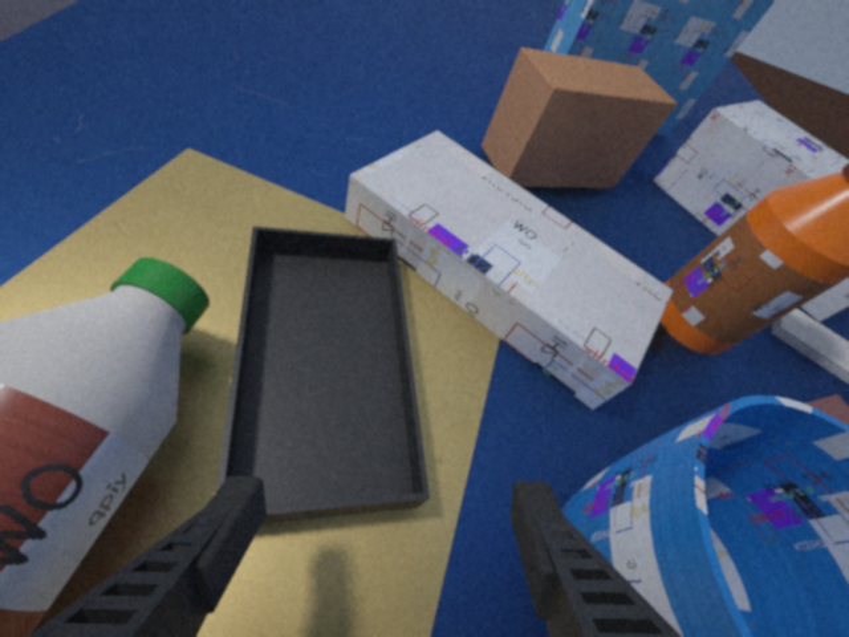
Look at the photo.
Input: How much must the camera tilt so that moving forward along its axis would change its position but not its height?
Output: 52°
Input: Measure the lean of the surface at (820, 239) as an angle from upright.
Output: 32°
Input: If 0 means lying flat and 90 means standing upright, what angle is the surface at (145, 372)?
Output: 58°
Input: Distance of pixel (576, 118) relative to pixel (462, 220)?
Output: 0.13 metres
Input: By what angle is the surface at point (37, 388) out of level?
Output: 18°
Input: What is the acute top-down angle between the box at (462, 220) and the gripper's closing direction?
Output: 37°
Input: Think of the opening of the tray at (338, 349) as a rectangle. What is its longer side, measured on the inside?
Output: 0.13 metres
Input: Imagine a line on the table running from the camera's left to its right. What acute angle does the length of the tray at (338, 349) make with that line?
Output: 82°
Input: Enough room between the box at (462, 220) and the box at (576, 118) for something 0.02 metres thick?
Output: yes
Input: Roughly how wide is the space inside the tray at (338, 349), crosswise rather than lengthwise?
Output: 0.07 metres
